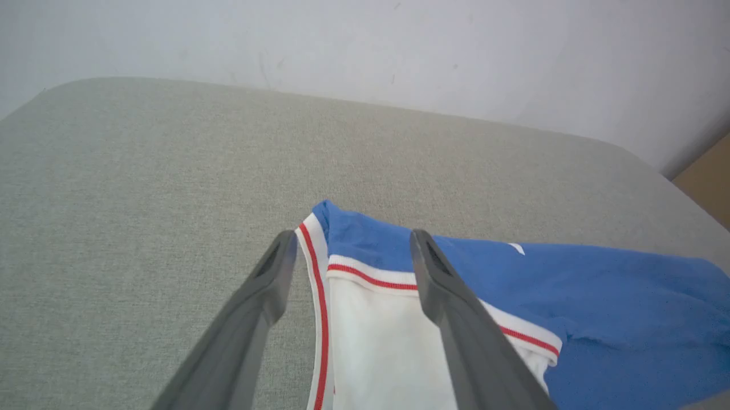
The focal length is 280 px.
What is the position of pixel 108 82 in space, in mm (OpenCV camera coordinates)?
(-358, -163, 380)

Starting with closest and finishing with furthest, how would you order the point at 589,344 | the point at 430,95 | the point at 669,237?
the point at 589,344 → the point at 669,237 → the point at 430,95

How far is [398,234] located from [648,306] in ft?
0.830

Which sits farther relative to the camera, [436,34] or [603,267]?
[436,34]

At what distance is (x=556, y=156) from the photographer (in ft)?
1.381

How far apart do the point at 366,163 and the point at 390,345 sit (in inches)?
7.84

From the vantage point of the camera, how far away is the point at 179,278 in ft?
0.644

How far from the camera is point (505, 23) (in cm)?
53.6

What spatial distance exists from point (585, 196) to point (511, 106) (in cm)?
39.8

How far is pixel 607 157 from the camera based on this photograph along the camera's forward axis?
0.460 m

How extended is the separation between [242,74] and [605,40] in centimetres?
77.1

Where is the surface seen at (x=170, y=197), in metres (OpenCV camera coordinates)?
(-0.168, 0.000, 0.243)

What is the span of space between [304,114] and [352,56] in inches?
9.69

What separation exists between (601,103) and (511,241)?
67.9 cm

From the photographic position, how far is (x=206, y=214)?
23.6 centimetres

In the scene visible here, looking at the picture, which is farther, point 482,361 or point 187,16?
point 187,16

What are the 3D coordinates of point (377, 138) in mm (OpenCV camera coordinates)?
(18, -78, 372)

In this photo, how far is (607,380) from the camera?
0.205 meters

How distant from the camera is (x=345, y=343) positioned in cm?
17.2

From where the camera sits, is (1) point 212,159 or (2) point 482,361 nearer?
(2) point 482,361

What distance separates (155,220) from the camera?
0.225 meters

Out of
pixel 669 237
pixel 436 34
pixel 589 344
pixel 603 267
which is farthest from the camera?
pixel 436 34

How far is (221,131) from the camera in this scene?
32.7cm
